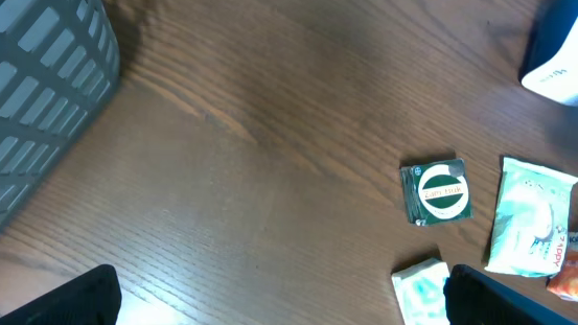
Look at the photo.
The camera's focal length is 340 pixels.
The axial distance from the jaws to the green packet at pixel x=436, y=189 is 9.0 inches.
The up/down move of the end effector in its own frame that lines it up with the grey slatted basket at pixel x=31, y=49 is 1.9 inches up.
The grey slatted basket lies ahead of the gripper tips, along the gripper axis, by 4.7 inches.
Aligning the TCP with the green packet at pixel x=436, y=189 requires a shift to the right.
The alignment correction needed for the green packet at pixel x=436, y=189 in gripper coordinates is 6.3 inches right and 4.0 inches down.
